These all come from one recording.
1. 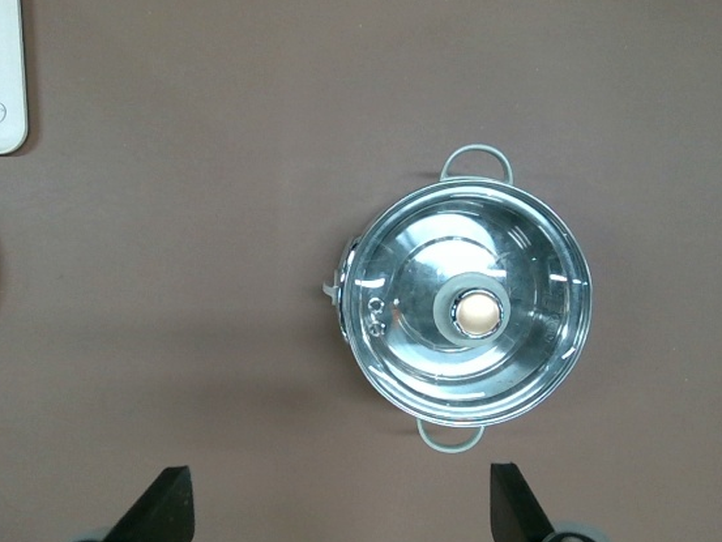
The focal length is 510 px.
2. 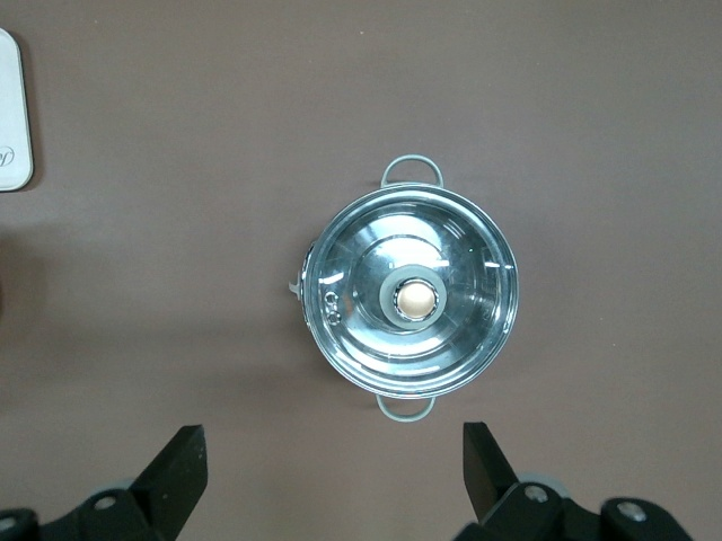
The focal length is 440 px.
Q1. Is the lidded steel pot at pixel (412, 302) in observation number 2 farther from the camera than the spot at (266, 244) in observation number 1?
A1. No.

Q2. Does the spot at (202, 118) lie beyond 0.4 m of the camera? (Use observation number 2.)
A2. Yes.

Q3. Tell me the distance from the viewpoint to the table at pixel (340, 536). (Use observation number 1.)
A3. About 0.633 m.

